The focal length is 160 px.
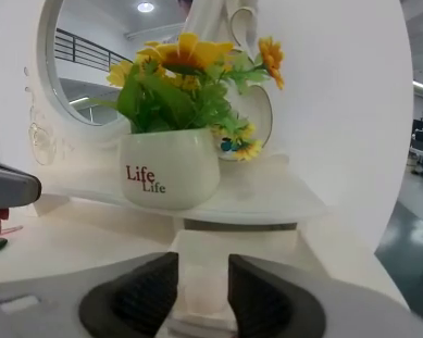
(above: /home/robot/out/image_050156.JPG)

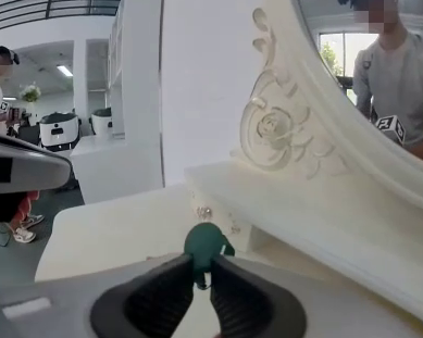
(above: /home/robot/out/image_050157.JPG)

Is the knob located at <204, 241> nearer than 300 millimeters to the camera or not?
yes
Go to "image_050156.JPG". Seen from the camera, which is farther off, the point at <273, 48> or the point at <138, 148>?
My answer is the point at <138, 148>.
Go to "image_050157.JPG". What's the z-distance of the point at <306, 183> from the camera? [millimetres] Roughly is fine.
Depth: 257 millimeters.
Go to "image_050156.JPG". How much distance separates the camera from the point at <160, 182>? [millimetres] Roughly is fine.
The depth is 150 millimeters.
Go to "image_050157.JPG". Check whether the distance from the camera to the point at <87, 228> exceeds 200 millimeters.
yes
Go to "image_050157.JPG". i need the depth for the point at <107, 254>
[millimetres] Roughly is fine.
About 215 millimeters from the camera.
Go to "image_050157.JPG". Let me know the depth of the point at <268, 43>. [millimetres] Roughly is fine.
Its depth is about 247 millimeters.
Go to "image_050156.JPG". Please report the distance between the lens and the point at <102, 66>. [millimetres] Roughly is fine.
About 3723 millimeters from the camera.
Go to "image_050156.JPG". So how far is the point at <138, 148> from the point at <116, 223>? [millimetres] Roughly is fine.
Estimated: 210 millimeters.
